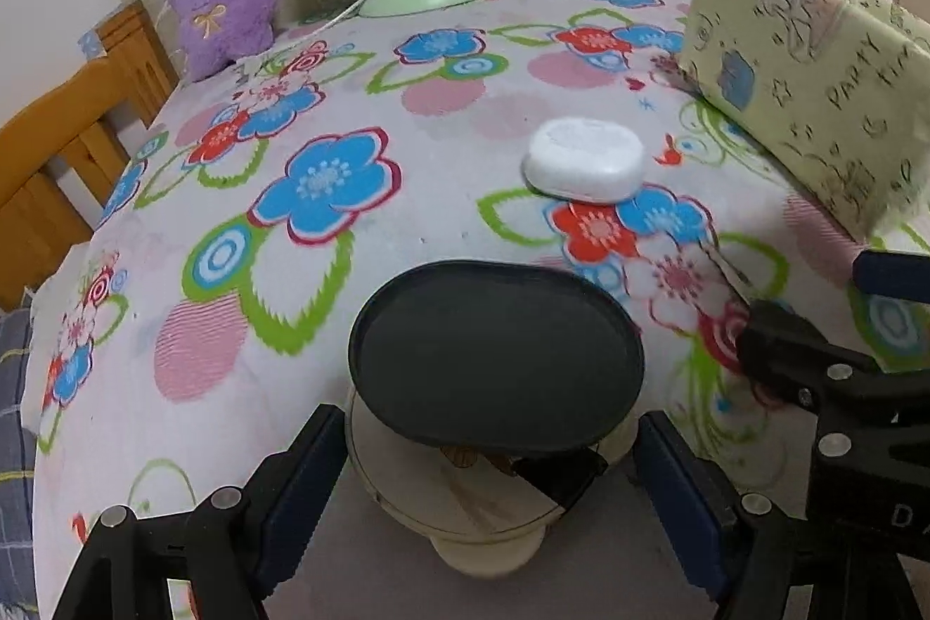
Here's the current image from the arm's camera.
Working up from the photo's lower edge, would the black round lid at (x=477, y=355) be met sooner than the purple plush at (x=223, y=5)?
yes
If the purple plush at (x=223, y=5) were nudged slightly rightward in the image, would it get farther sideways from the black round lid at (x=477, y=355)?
no
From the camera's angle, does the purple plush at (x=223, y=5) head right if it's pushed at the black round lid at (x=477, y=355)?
yes
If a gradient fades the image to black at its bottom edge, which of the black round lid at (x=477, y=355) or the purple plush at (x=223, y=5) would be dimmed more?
the black round lid
